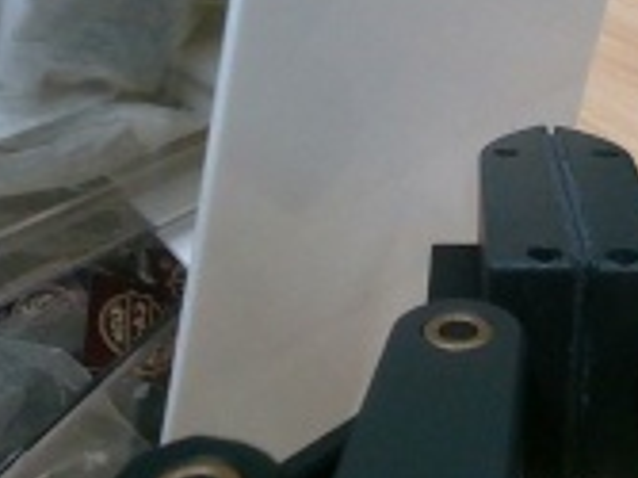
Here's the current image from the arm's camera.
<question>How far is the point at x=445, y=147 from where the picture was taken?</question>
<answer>151 millimetres</answer>
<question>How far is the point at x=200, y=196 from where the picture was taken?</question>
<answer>122 millimetres</answer>
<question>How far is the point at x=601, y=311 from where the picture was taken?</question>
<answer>80 millimetres</answer>
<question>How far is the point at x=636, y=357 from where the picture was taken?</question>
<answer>81 millimetres</answer>
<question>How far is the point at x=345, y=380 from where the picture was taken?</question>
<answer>179 millimetres</answer>
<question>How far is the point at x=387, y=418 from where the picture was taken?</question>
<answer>65 millimetres</answer>
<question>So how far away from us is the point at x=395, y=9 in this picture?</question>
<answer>121 millimetres</answer>
